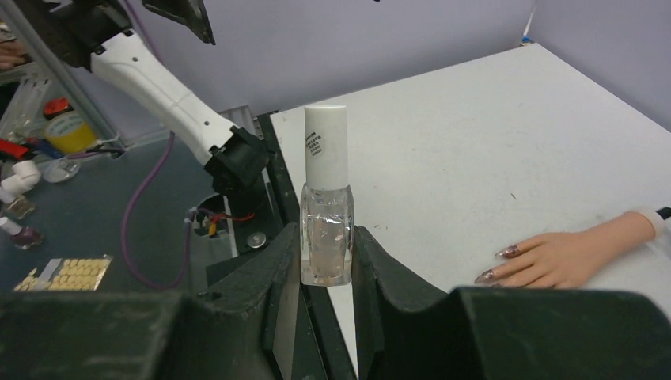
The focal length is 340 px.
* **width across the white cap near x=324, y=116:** 0.6 in
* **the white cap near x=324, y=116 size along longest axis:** 1.2 in
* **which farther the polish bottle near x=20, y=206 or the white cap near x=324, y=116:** The polish bottle
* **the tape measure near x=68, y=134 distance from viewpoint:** 28.6 in
